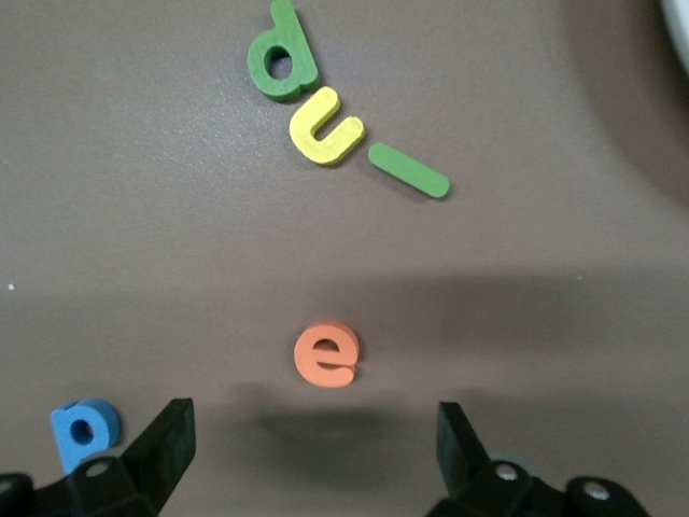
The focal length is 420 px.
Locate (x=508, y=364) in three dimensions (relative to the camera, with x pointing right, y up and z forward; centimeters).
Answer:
(6.4, -4.2, 16.5)

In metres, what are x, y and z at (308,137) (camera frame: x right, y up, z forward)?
(-0.015, 0.046, 0.155)

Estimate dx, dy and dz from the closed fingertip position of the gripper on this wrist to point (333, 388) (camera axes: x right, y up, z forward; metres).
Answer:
(0.005, 0.007, 0.009)

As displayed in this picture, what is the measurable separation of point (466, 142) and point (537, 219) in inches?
1.56

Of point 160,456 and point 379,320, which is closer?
point 160,456

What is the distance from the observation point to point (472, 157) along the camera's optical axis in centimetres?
15.8

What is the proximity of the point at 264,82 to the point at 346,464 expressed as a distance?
158mm

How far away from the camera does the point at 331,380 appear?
164mm

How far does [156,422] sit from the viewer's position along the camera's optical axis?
0.130 meters

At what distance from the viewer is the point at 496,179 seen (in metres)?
0.158

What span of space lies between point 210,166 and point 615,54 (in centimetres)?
15.6

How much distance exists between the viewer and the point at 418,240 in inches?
6.41

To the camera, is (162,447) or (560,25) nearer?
(162,447)

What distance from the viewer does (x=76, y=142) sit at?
0.559 feet

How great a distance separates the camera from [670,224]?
0.154 m

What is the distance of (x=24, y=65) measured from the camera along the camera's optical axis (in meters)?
0.169

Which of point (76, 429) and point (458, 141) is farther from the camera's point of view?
point (76, 429)

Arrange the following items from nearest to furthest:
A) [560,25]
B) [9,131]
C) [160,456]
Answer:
1. [160,456]
2. [560,25]
3. [9,131]

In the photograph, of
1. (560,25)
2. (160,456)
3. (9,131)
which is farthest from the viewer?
(9,131)

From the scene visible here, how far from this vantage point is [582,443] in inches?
6.53

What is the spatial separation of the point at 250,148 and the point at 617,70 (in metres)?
0.139

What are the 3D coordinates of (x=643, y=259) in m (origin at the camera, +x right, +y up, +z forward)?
(0.112, 0.000, 0.156)

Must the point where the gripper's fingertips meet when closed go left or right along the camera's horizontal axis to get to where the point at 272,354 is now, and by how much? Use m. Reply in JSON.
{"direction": "left", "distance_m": 0.020}

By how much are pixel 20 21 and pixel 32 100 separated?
0.101 ft

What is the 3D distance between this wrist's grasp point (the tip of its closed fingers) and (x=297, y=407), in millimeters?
15

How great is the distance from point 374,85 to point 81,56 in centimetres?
11.9

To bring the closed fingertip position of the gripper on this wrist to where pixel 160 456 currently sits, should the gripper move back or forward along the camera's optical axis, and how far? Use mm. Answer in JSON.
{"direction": "back", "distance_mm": 42}
